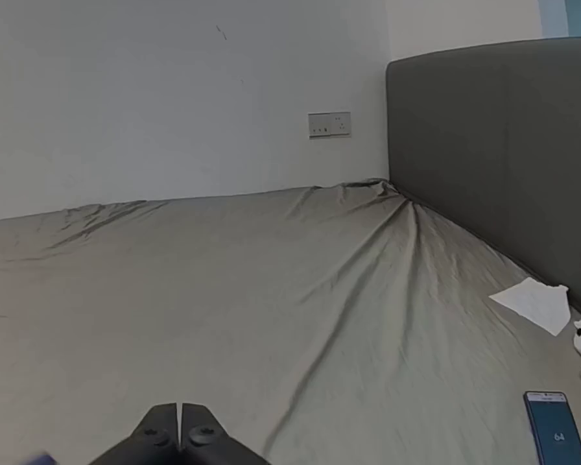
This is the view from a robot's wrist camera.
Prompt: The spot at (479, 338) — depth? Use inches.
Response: 22 inches.

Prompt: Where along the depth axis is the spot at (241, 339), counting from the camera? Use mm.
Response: 582 millimeters.

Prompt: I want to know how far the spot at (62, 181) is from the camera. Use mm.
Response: 1328 millimeters.

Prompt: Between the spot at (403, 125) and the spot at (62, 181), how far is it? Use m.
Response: 1.39 meters.

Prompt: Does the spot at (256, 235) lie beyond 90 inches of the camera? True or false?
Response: False.

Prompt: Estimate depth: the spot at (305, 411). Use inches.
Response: 17 inches.

